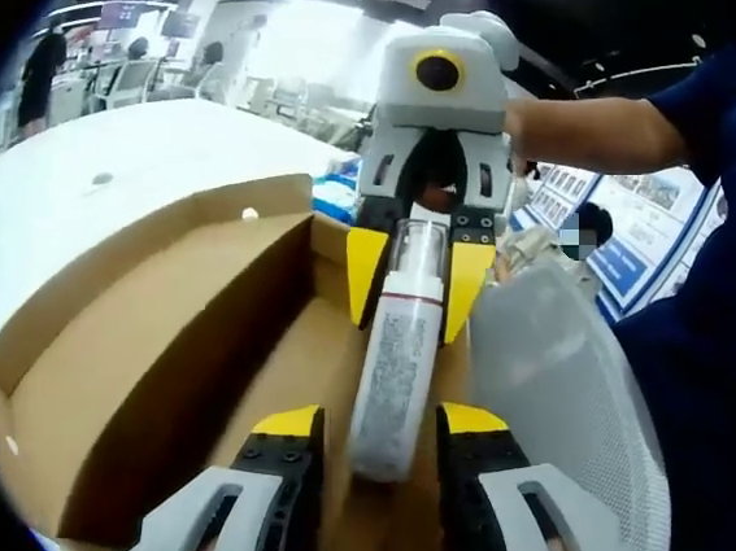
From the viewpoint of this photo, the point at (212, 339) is 13.7 centimeters away.
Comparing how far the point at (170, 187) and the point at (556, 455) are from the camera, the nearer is the point at (556, 455).
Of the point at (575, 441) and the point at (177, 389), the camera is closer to the point at (177, 389).
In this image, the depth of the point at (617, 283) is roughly 117.5 centimeters.
